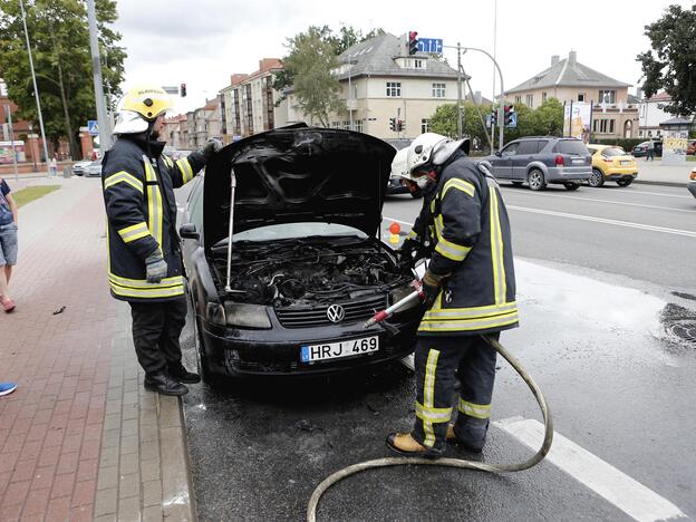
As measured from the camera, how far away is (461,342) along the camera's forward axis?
3081 millimetres

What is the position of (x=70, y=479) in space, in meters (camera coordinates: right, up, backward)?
(-1.45, -1.14, -2.89)

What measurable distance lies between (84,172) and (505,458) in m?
40.8

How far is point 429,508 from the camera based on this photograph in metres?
2.76

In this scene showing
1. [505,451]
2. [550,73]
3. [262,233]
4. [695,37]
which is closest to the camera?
[505,451]

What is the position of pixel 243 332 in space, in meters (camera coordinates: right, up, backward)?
(-0.67, -0.46, -3.58)

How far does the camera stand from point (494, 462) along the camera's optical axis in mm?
3183

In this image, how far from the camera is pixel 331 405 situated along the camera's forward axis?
388cm

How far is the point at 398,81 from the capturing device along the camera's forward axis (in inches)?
2221

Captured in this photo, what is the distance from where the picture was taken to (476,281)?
2.98 metres

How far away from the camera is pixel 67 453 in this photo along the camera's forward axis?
3.13m

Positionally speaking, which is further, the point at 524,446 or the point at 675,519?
the point at 524,446

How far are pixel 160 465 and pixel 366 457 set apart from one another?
1.15 metres

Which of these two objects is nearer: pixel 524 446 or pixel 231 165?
pixel 524 446

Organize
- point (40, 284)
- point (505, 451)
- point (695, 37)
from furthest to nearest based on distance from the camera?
point (695, 37) > point (40, 284) > point (505, 451)

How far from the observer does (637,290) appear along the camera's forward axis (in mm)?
6647

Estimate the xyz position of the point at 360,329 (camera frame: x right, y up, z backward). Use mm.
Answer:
(84, -447, -3608)

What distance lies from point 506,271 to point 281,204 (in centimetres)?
226

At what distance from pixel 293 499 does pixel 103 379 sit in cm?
208

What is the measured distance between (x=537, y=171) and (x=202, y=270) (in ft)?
54.1

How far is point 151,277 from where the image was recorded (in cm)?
344

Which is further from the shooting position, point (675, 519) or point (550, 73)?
point (550, 73)

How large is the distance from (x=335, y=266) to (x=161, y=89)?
1.88 metres
